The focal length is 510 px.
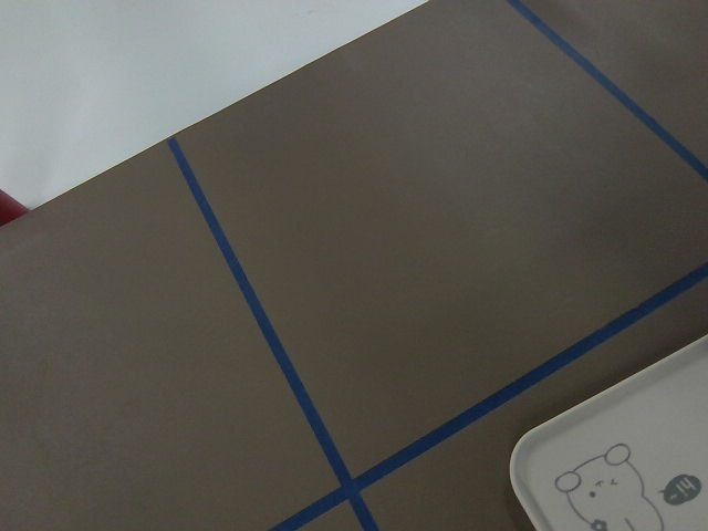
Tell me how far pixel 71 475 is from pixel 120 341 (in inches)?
4.49

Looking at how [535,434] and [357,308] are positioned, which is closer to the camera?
[535,434]

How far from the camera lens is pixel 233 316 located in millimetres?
456

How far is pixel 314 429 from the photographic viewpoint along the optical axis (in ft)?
1.336

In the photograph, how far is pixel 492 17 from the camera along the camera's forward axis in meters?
0.558

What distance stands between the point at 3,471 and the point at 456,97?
1.748 feet

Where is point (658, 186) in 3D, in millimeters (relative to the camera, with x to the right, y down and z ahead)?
(267, -72, 451)

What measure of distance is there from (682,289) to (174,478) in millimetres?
432

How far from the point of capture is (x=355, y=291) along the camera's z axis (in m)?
0.450

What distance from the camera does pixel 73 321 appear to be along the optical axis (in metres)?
0.477

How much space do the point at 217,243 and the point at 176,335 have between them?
9.4cm

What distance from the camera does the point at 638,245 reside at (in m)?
0.432

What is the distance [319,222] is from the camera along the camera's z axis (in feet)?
1.586

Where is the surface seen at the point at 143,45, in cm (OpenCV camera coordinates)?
(-31.8, -33.5, 77.2)

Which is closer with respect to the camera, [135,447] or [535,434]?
[535,434]

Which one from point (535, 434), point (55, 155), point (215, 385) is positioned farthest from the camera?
point (55, 155)

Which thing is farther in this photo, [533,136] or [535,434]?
[533,136]

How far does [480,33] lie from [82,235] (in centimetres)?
46.4

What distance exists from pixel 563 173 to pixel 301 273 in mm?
256

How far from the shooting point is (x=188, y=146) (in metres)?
0.544

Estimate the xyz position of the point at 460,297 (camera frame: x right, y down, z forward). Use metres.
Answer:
(0.090, 0.024, 0.435)

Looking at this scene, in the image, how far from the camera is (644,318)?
407mm

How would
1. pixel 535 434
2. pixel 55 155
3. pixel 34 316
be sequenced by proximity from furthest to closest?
pixel 55 155 → pixel 34 316 → pixel 535 434
